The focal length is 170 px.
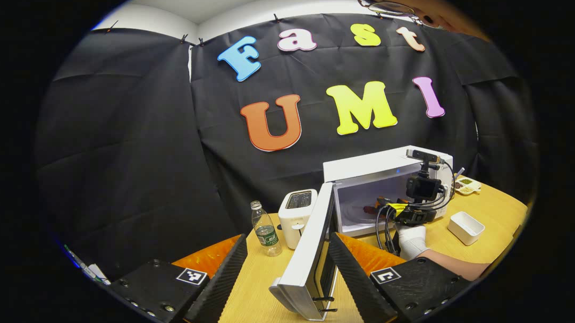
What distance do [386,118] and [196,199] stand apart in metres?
1.080

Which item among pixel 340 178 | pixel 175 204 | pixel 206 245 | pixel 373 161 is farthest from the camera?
pixel 206 245

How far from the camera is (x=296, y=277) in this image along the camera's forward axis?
13.0cm

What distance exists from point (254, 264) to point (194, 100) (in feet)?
3.135

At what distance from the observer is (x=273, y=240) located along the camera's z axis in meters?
0.456

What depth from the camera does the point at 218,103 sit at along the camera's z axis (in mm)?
816

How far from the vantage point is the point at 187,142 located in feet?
2.459

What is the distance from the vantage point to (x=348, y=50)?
72.6 cm

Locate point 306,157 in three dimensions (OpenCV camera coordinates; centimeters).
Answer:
(9.2, -2.2, 82.0)

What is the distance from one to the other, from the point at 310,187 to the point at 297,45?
0.898 metres

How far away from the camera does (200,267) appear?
77mm

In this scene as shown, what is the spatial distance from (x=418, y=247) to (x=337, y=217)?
25.2cm

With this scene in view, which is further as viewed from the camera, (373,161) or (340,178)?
(373,161)

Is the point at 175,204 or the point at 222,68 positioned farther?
the point at 222,68

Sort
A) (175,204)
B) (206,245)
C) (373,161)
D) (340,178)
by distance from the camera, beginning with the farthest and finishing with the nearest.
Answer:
(206,245), (175,204), (373,161), (340,178)

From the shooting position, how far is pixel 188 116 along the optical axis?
76.4 centimetres

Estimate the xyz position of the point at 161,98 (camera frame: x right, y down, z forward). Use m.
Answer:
(-0.636, -0.356, 0.620)

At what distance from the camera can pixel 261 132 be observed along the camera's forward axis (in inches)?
32.38

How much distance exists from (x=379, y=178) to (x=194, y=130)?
33.82 inches

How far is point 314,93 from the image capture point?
0.790 m

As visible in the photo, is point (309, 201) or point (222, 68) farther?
point (222, 68)

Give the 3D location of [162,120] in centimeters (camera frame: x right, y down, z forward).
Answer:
(-60.3, -22.0, 63.2)

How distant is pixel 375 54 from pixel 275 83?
634 mm
